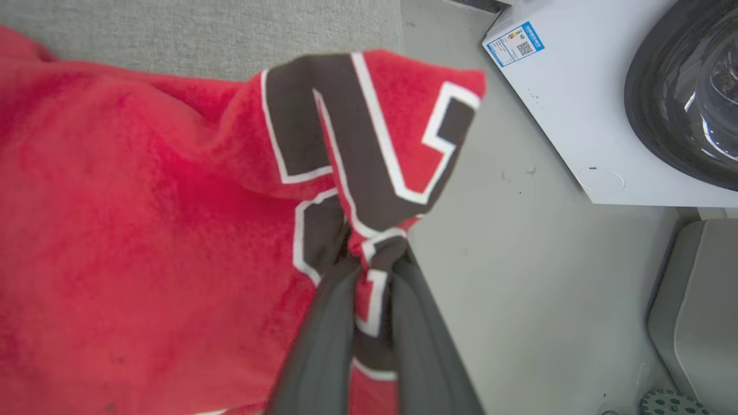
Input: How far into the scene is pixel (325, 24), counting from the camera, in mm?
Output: 155 mm
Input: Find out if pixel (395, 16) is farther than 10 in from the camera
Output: nope
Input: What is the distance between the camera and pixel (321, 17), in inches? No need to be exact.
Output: 6 in
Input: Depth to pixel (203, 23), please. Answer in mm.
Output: 126 mm
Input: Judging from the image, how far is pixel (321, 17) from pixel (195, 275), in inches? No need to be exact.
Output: 6 in
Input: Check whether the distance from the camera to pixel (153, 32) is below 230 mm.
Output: yep
